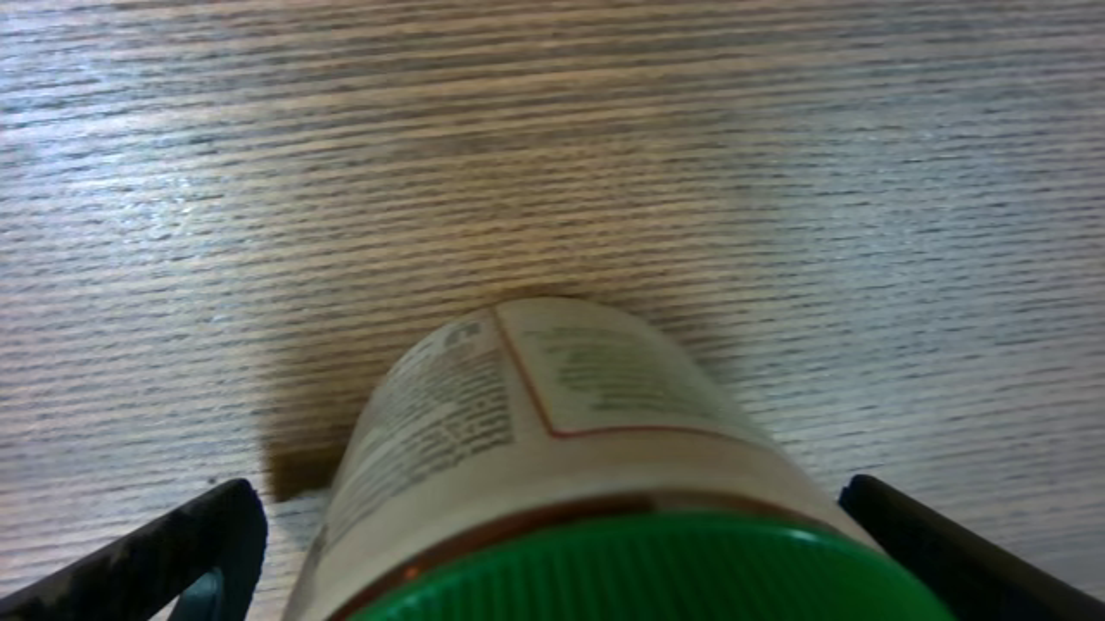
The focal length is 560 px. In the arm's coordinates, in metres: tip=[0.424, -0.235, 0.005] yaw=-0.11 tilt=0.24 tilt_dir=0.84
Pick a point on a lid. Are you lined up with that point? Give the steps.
Lid: at (658, 566)
Going straight down, the gripper lands at: (536, 456)
Error right in the image ≈ 0.004 m
Error up in the image ≈ 0.024 m (as if seen from straight overhead; perspective puts the point's pixel below the landing spot)
Image right, in the arm's axes = (cos(yaw), sin(yaw)) = (cos(-0.11), sin(-0.11)) = (0.994, -0.110)
Image up, in the arm's axes = (-sin(yaw), cos(yaw)) = (0.110, 0.994)
Move = error right × image right + error up × image up = 0.004 × (0.994, -0.110) + 0.024 × (0.110, 0.994) = (0.007, 0.023) m
New position = tip + move = (0.424, -0.235) + (0.007, 0.023) = (0.431, -0.212) m
Length of the move = √(0.007² + 0.023²) = 0.024 m
Lined up (within 0.02 m)? 0.024 ≥ 0.02, so no
